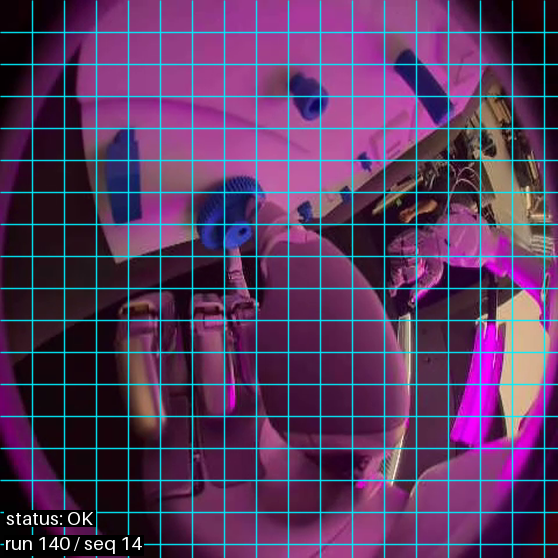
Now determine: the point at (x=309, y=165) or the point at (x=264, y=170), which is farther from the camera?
The point at (x=309, y=165).
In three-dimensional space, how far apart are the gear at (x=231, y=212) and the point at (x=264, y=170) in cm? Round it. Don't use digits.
Four centimetres.
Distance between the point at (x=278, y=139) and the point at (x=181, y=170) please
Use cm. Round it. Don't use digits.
Seven centimetres.
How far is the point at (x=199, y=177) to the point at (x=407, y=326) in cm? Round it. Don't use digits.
Two hundred eighty-six centimetres.
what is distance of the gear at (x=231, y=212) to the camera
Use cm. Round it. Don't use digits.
Eleven centimetres.
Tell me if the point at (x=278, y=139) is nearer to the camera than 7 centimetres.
Nope.
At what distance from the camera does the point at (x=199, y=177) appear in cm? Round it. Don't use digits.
Nine centimetres.
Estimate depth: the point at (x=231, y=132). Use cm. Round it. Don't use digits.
Seven centimetres.
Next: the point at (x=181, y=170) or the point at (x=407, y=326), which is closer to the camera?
The point at (x=181, y=170).
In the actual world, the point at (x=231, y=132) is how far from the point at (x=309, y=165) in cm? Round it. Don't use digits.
Ten centimetres.
